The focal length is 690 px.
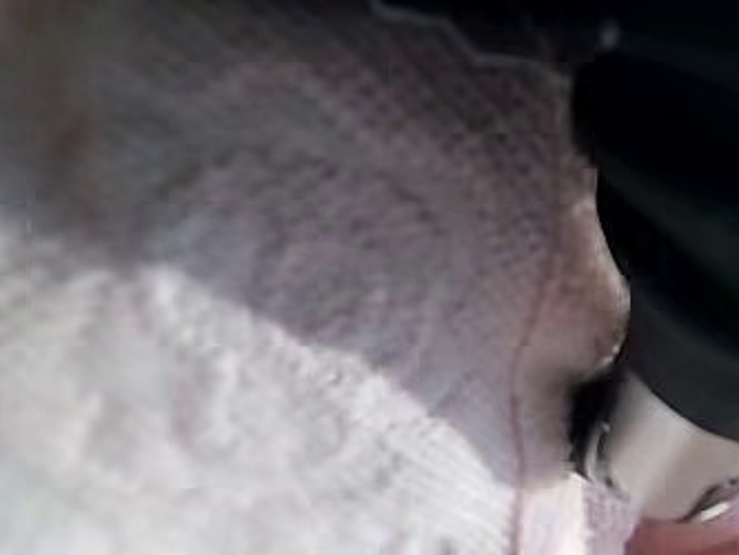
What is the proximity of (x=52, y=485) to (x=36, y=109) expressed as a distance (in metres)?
0.07

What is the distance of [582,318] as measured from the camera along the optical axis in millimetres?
102

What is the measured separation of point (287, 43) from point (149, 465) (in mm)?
78

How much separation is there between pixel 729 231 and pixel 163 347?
9.6cm

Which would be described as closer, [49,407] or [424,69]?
[424,69]

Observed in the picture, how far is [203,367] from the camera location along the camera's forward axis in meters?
0.13

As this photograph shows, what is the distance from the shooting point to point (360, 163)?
0.12 meters

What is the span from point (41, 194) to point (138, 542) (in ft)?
0.21

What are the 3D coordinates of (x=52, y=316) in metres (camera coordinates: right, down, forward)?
(-0.055, 0.007, 0.132)

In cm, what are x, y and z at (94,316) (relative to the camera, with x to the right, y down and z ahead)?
(-4.7, 0.7, 13.2)

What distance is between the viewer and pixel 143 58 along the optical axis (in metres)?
0.12

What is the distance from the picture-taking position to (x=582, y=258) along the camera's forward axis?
105 millimetres

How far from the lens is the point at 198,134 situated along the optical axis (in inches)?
4.92

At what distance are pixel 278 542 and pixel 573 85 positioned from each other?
0.306ft

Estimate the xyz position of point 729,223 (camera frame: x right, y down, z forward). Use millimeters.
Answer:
(38, -6, 71)

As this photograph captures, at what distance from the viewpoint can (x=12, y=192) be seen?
132 mm

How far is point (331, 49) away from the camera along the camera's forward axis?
0.11 meters

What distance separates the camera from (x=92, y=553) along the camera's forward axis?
13.5 centimetres

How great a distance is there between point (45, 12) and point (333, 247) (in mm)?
60
